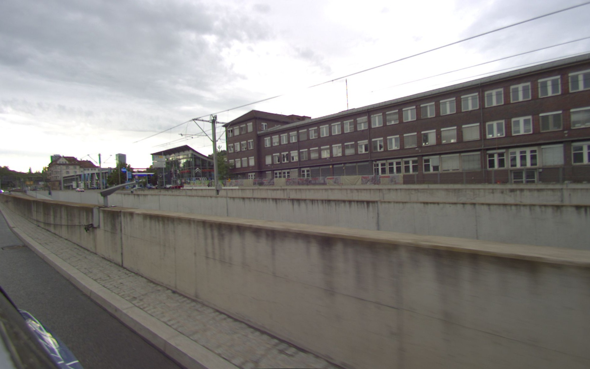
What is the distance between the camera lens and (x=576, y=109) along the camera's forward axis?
3280 centimetres

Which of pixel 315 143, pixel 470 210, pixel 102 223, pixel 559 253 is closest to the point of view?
pixel 102 223

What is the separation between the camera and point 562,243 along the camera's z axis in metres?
8.49

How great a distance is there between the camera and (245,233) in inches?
707

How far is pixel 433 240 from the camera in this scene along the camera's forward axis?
1078 cm

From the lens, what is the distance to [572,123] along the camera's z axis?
33.1 m

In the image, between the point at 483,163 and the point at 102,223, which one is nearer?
the point at 102,223

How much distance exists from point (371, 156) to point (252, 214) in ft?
119

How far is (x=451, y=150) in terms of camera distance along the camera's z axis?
41.6 metres

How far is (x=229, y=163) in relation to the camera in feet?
252

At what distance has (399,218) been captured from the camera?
456 inches

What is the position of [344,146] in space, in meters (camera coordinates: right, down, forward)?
(9.52, -6.33, 53.60)

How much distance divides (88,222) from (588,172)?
44.0 meters

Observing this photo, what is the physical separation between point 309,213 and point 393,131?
3699cm

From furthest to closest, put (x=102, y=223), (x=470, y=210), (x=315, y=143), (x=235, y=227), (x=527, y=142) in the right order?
(x=315, y=143), (x=527, y=142), (x=235, y=227), (x=470, y=210), (x=102, y=223)

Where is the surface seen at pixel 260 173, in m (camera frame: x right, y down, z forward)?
(-6.73, -2.27, 69.64)

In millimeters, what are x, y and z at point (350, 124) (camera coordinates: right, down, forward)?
(10257, -9793, 52667)

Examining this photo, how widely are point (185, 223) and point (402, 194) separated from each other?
53.1ft

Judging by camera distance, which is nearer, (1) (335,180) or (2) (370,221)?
(2) (370,221)

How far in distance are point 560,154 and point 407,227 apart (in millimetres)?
34293

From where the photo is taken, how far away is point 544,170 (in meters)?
34.8

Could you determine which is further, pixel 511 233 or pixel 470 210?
pixel 470 210

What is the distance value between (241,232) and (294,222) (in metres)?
4.55
